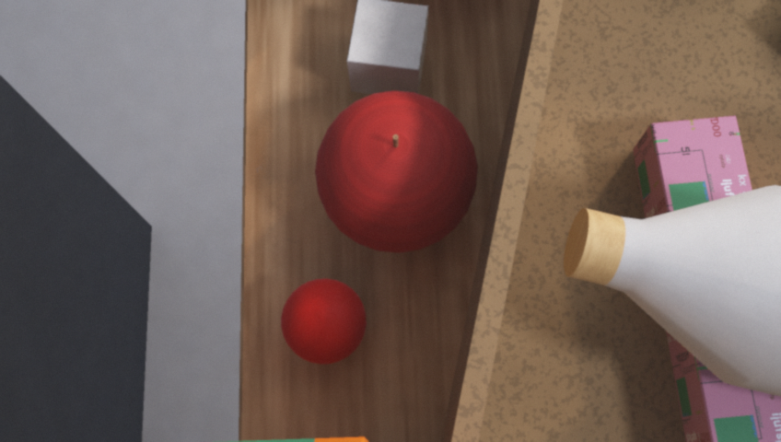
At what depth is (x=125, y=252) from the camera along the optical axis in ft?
4.230

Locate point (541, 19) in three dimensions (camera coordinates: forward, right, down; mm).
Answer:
(375, 65, -86)

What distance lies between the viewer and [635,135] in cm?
48.4

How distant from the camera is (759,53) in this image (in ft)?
1.631

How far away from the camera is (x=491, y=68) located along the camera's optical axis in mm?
500

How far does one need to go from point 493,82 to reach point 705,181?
13.1cm

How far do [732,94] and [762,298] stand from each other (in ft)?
0.618

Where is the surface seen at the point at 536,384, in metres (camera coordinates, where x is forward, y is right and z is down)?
(0.446, 0.075, 0.084)

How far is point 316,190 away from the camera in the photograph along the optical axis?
1.577 ft

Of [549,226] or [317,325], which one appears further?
[549,226]

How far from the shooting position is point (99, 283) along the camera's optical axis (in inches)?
46.01

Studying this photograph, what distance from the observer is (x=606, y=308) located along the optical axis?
45.7 cm

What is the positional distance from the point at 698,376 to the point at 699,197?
88 millimetres

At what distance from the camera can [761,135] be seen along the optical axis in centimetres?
48.3

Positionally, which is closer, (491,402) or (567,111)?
(491,402)

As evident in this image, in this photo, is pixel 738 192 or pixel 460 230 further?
pixel 460 230

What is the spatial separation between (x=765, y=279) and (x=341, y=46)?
0.889 ft
